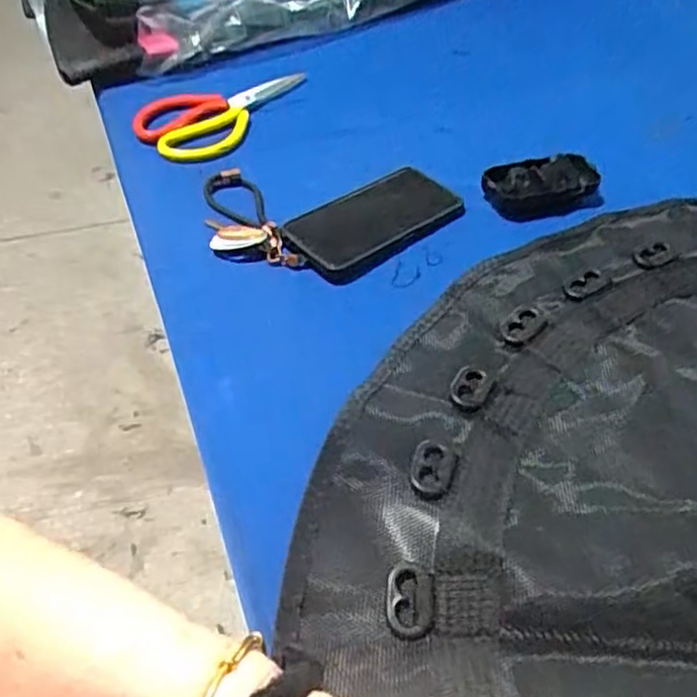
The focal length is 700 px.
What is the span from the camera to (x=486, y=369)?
1.692ft

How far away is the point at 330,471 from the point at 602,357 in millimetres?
232

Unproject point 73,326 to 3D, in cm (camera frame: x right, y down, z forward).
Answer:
(-61.6, -4.9, 156.6)

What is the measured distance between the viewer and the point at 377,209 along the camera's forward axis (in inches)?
24.34

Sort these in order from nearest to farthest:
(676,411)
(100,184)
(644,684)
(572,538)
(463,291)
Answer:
(644,684) → (572,538) → (676,411) → (463,291) → (100,184)

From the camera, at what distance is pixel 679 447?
469 mm

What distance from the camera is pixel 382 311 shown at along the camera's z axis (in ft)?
1.917

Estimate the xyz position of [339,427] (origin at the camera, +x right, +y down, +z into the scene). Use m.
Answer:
(-0.006, 0.051, 0.454)

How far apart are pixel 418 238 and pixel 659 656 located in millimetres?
374

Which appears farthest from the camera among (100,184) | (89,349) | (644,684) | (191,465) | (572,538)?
(100,184)

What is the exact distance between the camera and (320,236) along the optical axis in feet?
1.987

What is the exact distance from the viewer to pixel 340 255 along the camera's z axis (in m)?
0.592

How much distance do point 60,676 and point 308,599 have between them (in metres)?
0.140

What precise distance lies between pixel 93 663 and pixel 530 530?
0.820ft

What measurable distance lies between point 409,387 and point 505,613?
0.168 meters

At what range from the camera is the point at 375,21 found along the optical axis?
93.9 centimetres

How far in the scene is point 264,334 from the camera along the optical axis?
1.891 feet

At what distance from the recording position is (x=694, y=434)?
478 mm

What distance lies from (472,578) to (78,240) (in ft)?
5.258

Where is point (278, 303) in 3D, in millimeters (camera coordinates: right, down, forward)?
(-58, -37, 583)

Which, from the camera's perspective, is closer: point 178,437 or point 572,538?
point 572,538

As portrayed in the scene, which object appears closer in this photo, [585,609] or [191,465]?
[585,609]

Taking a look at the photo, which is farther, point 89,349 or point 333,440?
point 89,349
